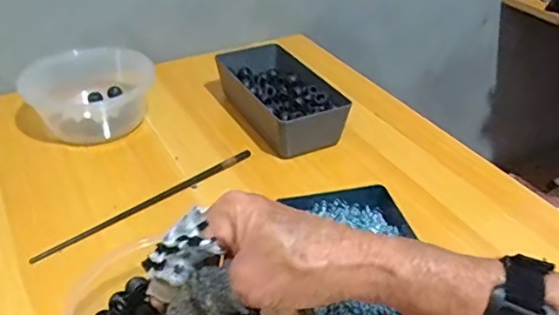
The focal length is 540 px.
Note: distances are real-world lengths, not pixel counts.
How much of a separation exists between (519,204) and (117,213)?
38.2cm

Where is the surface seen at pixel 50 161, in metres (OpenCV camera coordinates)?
(-0.243, 0.004, 0.577)

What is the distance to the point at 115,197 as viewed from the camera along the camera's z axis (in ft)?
1.721

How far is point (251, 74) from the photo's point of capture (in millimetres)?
689

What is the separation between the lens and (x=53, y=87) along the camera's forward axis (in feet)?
1.977

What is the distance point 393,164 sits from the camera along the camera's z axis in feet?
1.899

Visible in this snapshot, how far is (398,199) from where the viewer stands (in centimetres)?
53.5

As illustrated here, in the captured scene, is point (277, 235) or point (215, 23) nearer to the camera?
point (277, 235)

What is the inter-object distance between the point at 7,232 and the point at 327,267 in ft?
1.077

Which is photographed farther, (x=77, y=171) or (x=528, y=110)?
(x=528, y=110)

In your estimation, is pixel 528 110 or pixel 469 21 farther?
pixel 528 110

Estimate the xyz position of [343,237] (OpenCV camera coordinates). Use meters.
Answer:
(0.037, 0.045, 0.310)

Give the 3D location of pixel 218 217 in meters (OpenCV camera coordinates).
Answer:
(-0.036, 0.036, 0.322)

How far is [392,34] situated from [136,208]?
63.7 centimetres

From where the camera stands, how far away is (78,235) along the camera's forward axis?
1.580ft

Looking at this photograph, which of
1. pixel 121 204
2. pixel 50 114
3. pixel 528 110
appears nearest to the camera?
pixel 121 204

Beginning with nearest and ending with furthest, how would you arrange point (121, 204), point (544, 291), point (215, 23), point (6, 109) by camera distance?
point (544, 291)
point (121, 204)
point (6, 109)
point (215, 23)

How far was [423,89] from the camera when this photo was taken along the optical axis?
1.079 metres

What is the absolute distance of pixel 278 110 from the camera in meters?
0.610

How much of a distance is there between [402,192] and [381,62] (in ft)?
1.775

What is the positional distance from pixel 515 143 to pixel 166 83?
53.07 inches

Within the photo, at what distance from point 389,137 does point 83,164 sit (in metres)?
0.338

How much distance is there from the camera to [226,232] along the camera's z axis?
1.043 ft
